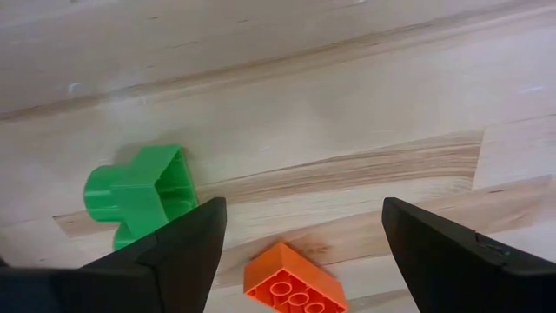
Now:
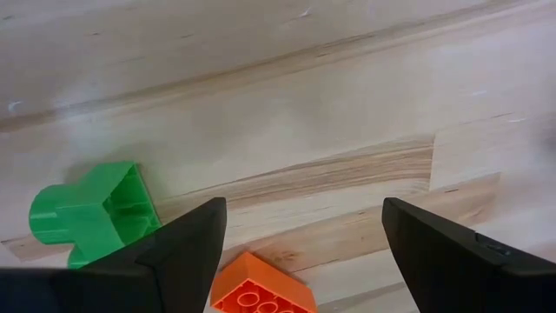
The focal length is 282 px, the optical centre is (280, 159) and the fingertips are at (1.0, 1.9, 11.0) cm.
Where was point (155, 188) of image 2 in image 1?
[196, 174]
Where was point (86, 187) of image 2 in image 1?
[136, 168]
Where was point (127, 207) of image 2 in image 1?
[169, 190]
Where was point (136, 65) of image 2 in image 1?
[187, 51]
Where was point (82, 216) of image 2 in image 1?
[134, 196]
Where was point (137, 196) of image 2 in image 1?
[180, 180]
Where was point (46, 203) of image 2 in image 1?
[98, 181]
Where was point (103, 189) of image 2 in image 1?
[152, 171]
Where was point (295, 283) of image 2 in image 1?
[326, 276]
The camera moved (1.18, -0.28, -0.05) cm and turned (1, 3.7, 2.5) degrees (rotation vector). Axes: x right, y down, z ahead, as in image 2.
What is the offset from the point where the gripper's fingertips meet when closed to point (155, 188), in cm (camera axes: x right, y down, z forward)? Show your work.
Match in image 1: (196, 174)
Lens distortion: small
With the camera's turn undone = (196, 174) rotated by (-1, -3.7, -2.5) degrees = (177, 183)
Shift in x = 177 - 155 = 22 px
Pixels from centre = 177 - 280 = -103 px
Depth = (focal length * move right - pixels from centre * move ahead) / shift = (282 * 1.18 - (-103) * (-0.05)) / 22 = (332.76 - 5.15) / 22 = 327.61 / 22 = 14.9 cm
Right of the camera = (x - centre x) * depth / focal length = (155 - 280) * 14.9 / 282 = -6.6 cm
Down from the camera = (y - centre y) * depth / focal length = (188 - 159) * 14.9 / 282 = 1.5 cm
From the fingertips = (right, down, depth) - fingertips = (-6.6, 1.5, 14.9) - (1.0, 1.9, 11.0) = (-7.6, -0.4, 3.9) cm
Between the fingers? no
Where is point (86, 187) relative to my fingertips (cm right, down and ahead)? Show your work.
Match in image 1: (136, 168)
Lens distortion: small
With the camera's turn undone = (136, 168) rotated by (-1, -3.7, -2.5) degrees = (113, 180)
Shift in x = 113 - 86 = 27 px
Pixels from centre = 113 - 280 = -167 px
Depth = (focal length * move right - pixels from centre * move ahead) / shift = (282 * 1.18 - (-167) * (-0.05)) / 27 = (332.76 - 8.35) / 27 = 324.41 / 27 = 12.0 cm
Right of the camera = (x - centre x) * depth / focal length = (86 - 280) * 12.0 / 282 = -8.3 cm
Down from the camera = (y - centre y) * depth / focal length = (187 - 159) * 12.0 / 282 = 1.2 cm
From the fingertips = (right, down, depth) - fingertips = (-8.3, 1.2, 12.0) - (1.0, 1.9, 11.0) = (-9.3, -0.7, 1.0) cm
Between the fingers? no
